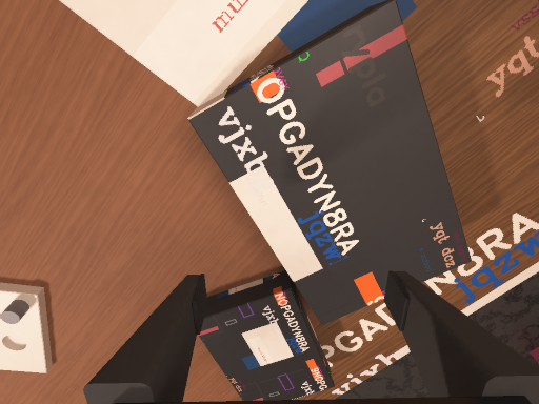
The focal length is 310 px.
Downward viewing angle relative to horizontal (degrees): 64
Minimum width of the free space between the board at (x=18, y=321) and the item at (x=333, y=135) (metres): 0.170
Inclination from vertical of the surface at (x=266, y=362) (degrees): 90
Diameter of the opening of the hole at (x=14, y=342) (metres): 0.017
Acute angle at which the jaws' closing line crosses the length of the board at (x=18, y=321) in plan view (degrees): 77
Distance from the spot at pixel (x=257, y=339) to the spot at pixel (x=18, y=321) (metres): 0.169
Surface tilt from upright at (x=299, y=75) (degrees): 90
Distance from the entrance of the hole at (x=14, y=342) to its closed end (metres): 0.004
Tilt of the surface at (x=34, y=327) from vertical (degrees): 90
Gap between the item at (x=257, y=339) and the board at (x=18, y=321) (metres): 0.109
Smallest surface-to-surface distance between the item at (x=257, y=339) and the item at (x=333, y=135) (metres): 0.007
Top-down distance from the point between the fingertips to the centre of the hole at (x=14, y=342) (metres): 0.232
